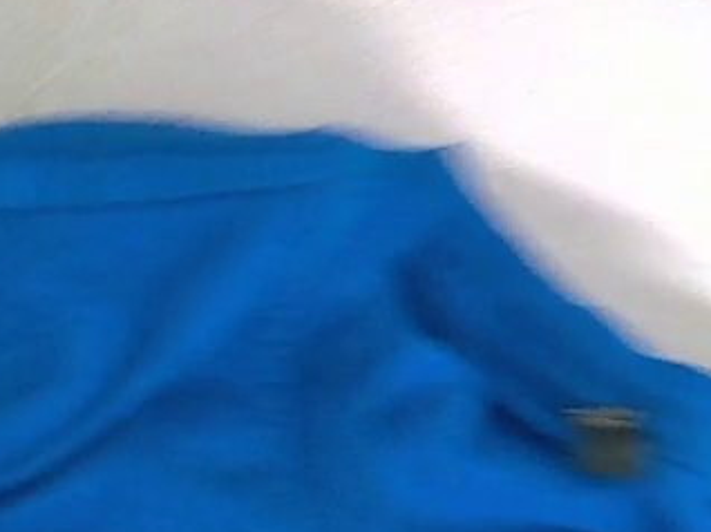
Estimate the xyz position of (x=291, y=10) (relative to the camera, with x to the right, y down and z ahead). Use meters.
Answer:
(-0.014, -0.058, 0.196)

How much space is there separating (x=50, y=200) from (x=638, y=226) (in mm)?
161

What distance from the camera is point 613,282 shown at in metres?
0.23

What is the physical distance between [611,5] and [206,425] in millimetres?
161

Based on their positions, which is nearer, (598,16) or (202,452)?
(202,452)

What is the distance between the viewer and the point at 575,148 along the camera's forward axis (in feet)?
0.75

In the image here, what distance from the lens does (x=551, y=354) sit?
0.17 metres

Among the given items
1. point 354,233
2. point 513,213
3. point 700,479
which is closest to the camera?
point 354,233

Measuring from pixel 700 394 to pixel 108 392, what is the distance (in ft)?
0.39

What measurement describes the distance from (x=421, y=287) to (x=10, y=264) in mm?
74

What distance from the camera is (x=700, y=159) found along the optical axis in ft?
0.81

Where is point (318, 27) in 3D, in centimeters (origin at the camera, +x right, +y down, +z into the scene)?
(-0.8, -5.4, 19.9)

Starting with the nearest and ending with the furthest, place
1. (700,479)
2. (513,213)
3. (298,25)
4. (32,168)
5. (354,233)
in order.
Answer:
(32,168), (354,233), (700,479), (298,25), (513,213)

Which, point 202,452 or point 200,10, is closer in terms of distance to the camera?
point 202,452

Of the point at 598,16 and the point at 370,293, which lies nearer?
the point at 370,293

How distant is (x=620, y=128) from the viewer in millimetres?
234

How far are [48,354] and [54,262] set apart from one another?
0.01m

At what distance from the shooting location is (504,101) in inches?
8.62

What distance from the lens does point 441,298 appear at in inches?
6.69

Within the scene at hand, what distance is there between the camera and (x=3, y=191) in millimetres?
130

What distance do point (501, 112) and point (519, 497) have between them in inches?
3.81

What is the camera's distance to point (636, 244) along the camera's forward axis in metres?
0.23

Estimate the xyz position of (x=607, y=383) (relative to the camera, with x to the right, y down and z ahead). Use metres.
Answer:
(0.051, 0.023, 0.174)
